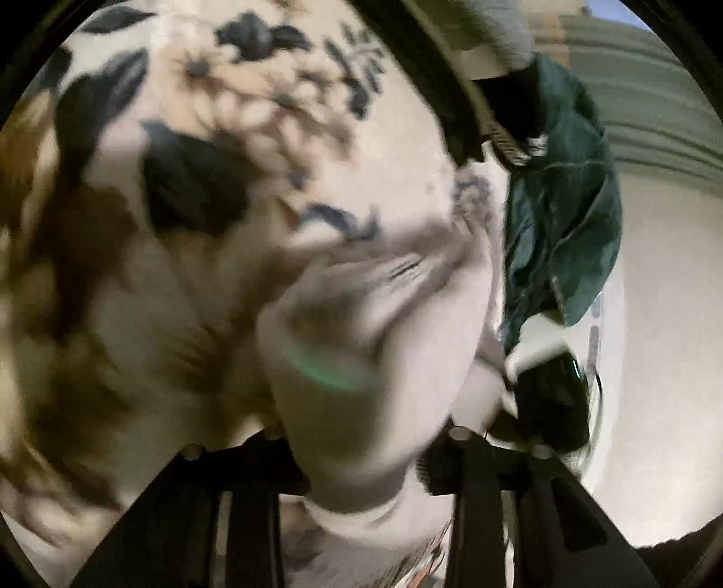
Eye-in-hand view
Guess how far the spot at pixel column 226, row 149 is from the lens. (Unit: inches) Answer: 3.1
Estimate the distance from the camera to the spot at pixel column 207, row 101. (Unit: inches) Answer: 2.6
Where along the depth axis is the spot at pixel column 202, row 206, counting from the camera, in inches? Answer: 3.1
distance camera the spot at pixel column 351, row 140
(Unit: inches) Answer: 5.2
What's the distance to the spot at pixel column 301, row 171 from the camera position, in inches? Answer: 4.3
